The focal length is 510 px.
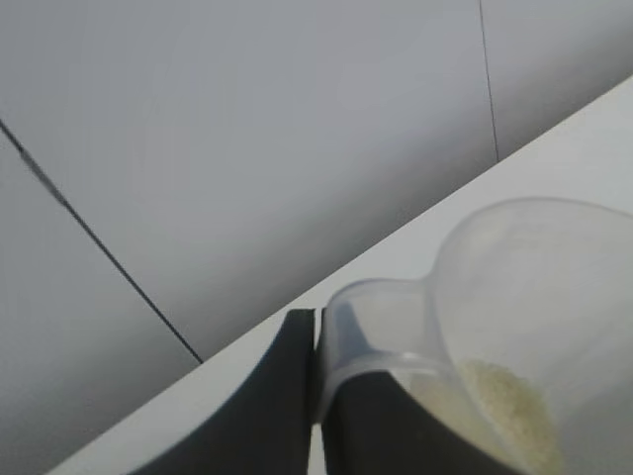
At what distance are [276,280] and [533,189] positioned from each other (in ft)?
0.85

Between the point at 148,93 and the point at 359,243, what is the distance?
0.27 m

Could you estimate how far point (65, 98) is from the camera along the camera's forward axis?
356 mm

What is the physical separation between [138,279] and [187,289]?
0.05 meters

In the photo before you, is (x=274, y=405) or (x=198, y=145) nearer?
(x=274, y=405)

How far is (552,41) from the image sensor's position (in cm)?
55.9

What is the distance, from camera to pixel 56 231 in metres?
0.39

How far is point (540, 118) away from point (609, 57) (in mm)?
114

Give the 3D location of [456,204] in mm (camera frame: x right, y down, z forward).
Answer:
(120, -18, 458)

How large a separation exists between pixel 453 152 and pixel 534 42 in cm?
14.2

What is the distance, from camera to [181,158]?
0.42 metres

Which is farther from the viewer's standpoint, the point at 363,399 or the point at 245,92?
the point at 245,92

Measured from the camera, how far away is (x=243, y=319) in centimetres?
52.5

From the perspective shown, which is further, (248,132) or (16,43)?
(248,132)

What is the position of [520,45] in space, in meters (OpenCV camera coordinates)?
(0.209, -0.189, 0.542)

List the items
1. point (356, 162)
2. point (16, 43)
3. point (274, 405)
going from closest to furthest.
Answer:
1. point (274, 405)
2. point (16, 43)
3. point (356, 162)

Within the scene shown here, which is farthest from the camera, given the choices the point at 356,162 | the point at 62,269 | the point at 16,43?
the point at 356,162

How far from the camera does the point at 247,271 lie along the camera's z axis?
0.50m

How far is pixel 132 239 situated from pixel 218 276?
92mm

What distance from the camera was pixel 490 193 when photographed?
0.46m

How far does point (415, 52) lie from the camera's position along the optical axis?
19.08 inches

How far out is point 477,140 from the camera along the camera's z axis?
575 millimetres

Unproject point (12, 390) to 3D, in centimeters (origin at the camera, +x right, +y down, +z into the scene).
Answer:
(-26.3, 14.0, 43.7)
